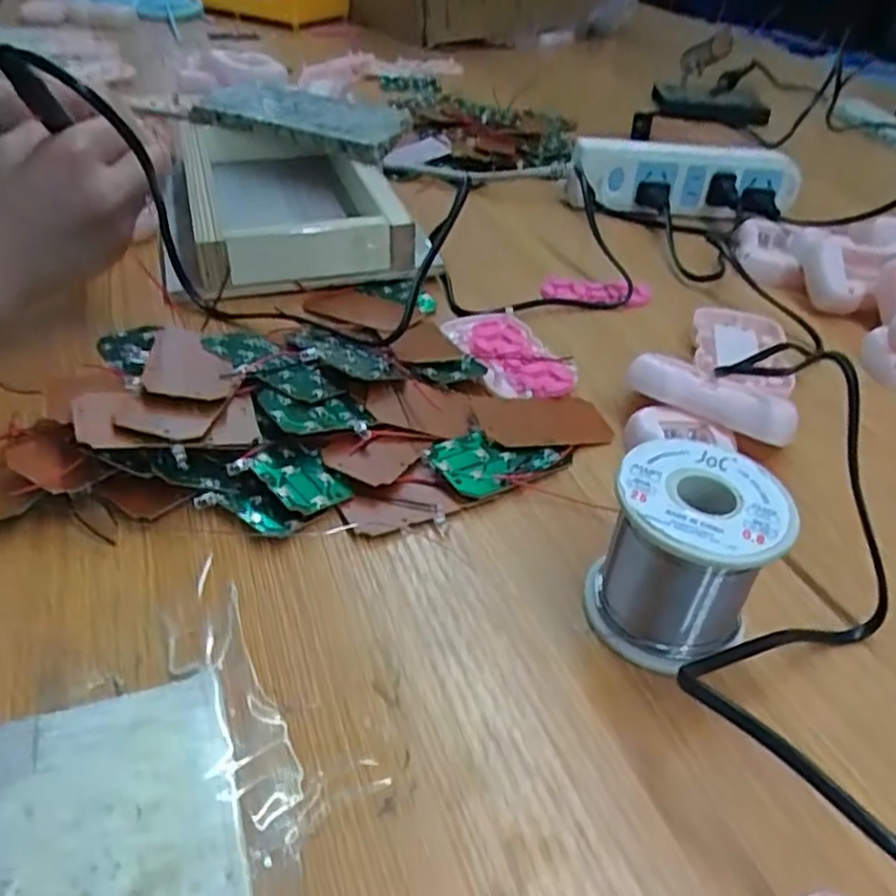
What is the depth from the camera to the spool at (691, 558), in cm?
28.3
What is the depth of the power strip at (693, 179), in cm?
63.2
